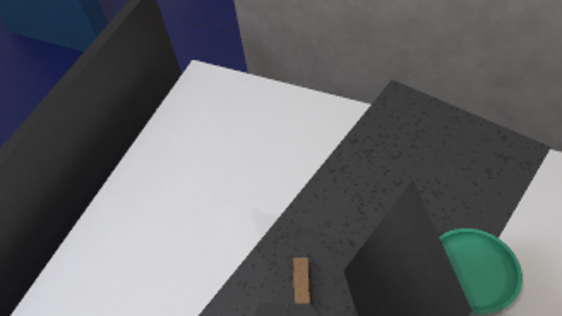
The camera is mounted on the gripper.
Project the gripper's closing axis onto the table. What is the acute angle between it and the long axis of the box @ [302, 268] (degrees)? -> 89
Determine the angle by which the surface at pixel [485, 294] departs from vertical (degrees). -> 89
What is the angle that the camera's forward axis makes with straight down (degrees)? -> 36
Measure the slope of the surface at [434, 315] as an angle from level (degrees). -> 69
